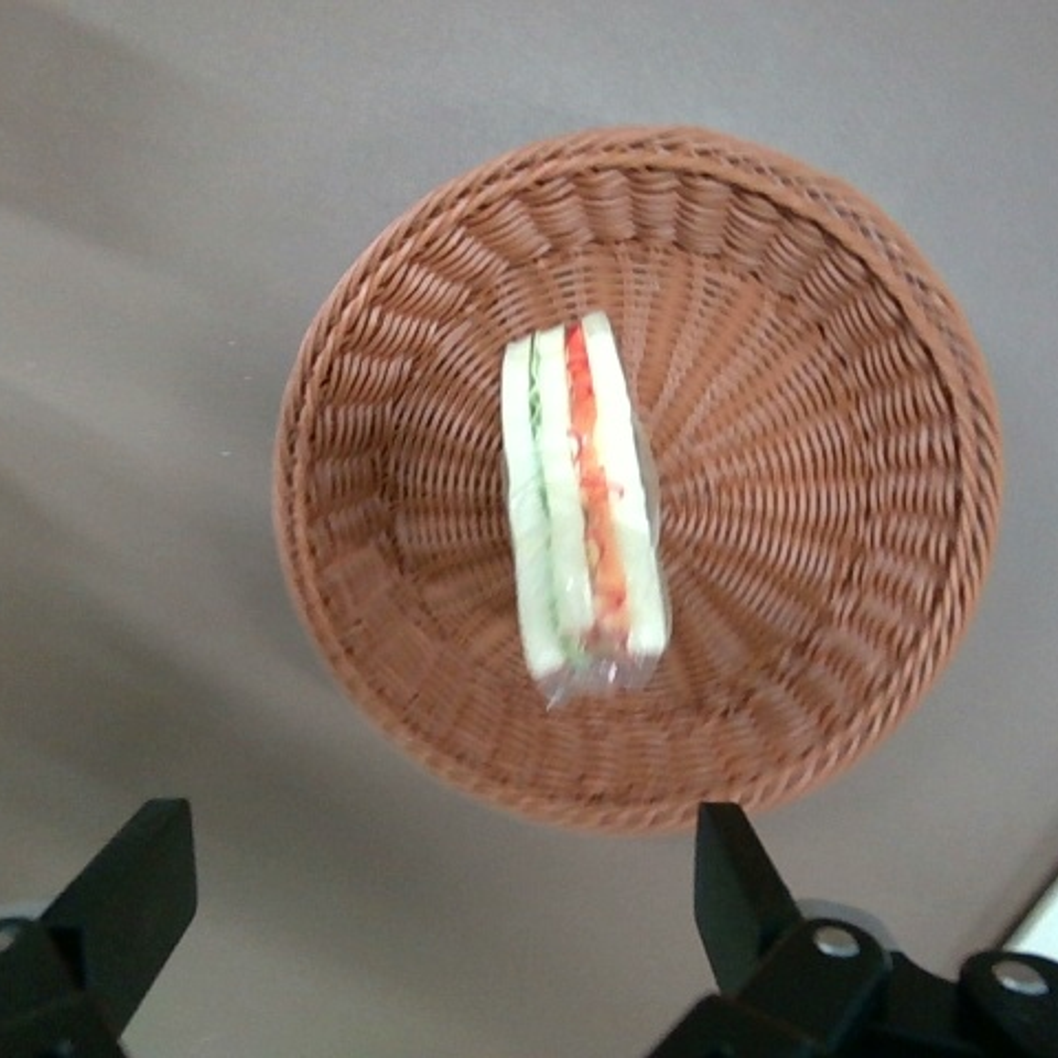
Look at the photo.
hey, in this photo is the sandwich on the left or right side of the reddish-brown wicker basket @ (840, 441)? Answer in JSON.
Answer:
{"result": "left"}
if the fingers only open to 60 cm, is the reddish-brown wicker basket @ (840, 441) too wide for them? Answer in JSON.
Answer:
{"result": false}
